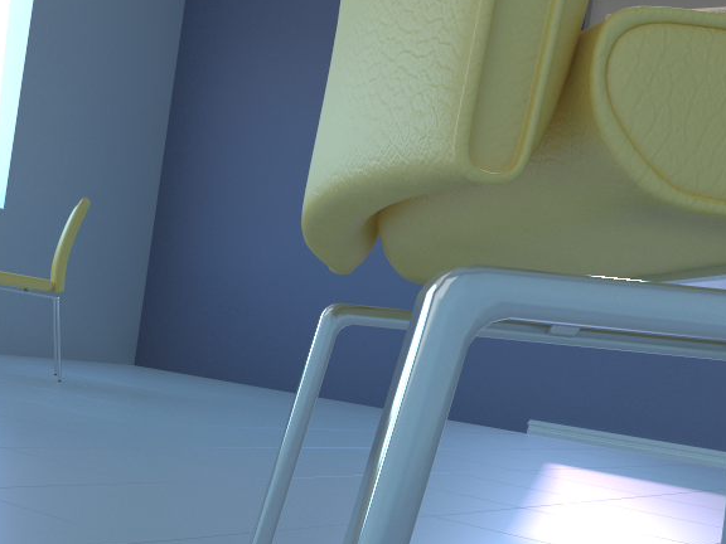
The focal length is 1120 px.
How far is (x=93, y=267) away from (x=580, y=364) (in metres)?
2.74

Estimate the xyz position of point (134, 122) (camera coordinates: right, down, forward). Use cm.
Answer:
(-124, -81, 620)

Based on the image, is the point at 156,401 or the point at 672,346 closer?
the point at 672,346

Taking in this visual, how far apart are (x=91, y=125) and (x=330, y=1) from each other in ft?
4.63

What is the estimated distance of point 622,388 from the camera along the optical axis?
4.59 m

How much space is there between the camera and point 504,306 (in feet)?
0.69

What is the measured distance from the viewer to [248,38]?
241 inches

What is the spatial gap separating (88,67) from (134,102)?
35cm

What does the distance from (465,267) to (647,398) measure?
14.7 feet

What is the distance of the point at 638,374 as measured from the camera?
14.9 feet

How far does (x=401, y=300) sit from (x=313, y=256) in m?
0.60

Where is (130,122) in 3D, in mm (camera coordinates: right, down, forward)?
(-1260, -808, 6180)

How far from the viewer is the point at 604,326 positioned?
0.70ft

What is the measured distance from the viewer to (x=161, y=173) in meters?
6.37

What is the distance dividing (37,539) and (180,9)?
538cm

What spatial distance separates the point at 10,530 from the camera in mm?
1425

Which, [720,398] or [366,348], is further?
[366,348]

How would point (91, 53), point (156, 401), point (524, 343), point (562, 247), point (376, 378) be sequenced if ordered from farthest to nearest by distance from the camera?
point (91, 53) → point (376, 378) → point (524, 343) → point (156, 401) → point (562, 247)

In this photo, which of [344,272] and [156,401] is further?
[156,401]

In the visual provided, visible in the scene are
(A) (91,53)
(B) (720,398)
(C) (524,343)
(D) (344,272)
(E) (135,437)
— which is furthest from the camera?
(A) (91,53)

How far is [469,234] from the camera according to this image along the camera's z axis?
1.07ft

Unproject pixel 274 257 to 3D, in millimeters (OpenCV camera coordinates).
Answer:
(-457, -73, 5806)

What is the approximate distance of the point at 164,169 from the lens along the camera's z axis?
6366 mm
